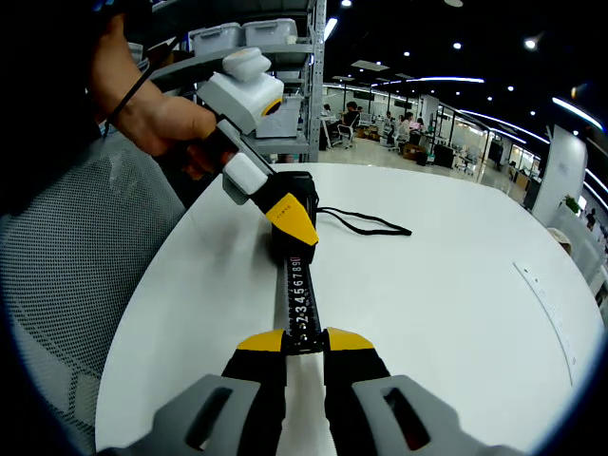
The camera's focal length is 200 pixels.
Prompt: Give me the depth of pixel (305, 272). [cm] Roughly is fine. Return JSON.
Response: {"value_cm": 17}

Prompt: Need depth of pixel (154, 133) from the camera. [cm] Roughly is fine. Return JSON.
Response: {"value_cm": 13}

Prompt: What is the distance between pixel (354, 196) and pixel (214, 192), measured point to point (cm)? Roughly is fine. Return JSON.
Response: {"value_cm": 27}

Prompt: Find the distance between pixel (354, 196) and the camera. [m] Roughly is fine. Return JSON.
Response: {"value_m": 0.36}

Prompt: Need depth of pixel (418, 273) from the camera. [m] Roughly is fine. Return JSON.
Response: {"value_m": 0.20}

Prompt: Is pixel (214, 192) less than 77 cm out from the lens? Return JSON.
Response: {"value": true}

